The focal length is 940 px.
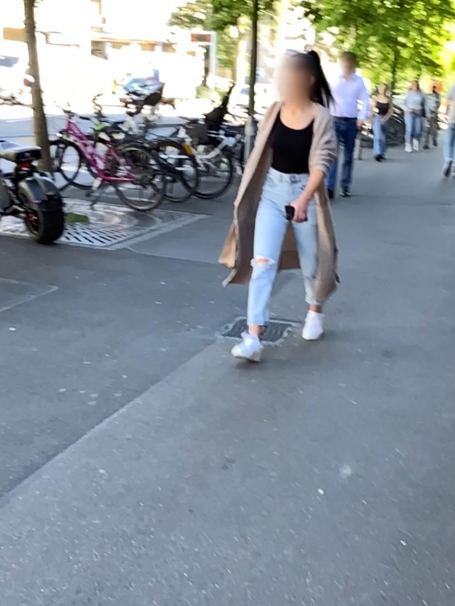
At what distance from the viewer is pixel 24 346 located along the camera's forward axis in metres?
4.84

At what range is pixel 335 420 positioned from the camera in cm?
402

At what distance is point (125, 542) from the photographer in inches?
114

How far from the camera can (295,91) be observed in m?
4.73

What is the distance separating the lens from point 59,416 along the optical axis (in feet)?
12.8

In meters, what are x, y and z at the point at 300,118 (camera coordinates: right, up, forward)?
(0.37, 0.94, 4.75)

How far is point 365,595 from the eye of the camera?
2.61 m

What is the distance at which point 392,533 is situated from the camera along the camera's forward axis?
296 cm

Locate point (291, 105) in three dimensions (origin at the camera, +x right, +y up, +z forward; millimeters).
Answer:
(325, 1005, 4741)

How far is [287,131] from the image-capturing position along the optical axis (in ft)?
15.7

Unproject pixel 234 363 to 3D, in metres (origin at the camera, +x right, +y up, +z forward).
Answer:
(0.04, -0.31, 4.83)

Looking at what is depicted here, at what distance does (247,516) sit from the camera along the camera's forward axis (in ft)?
10.1
